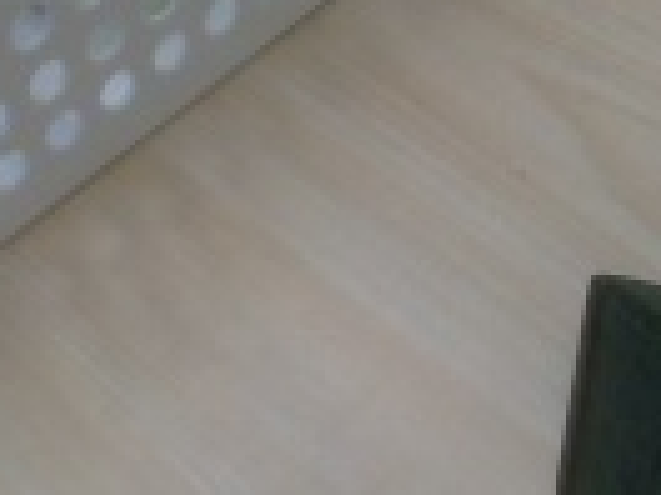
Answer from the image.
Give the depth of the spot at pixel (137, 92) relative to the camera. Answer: Roughly 0.237 meters.
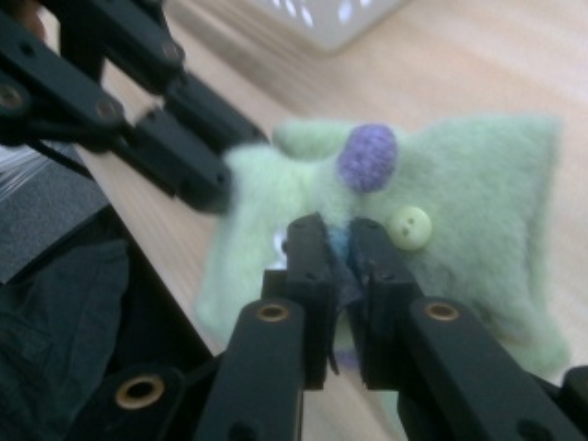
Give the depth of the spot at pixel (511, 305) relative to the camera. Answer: Roughly 0.094 meters.
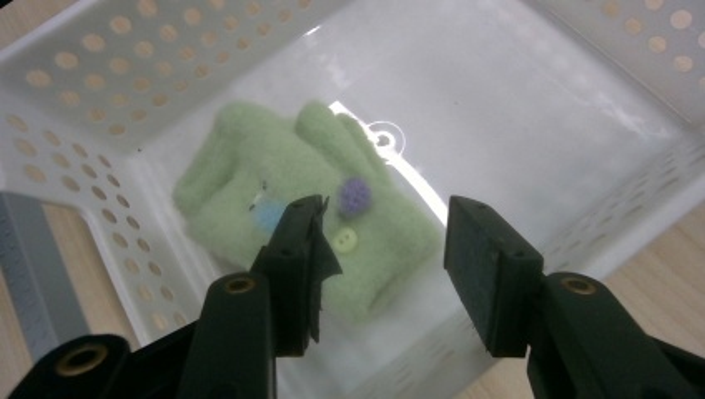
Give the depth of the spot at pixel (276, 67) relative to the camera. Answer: Roughly 0.235 meters.
